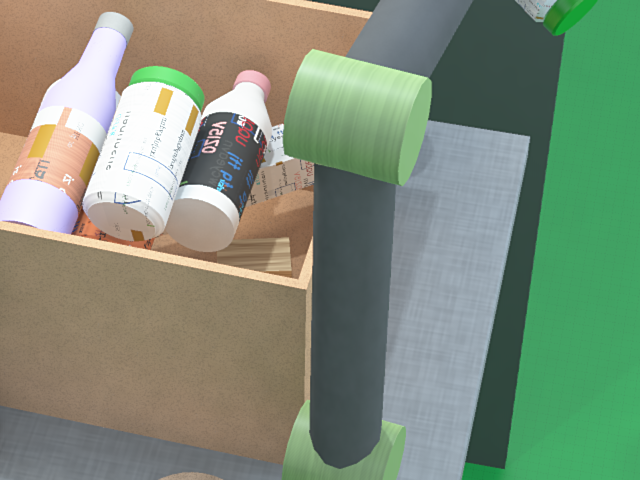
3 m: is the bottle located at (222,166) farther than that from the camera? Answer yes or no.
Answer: no
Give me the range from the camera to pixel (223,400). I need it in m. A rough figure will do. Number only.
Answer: 1.7
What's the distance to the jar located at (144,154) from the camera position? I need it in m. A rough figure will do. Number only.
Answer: 1.6
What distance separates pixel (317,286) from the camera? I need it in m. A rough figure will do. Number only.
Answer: 1.4
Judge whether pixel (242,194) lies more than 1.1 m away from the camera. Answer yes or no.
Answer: yes
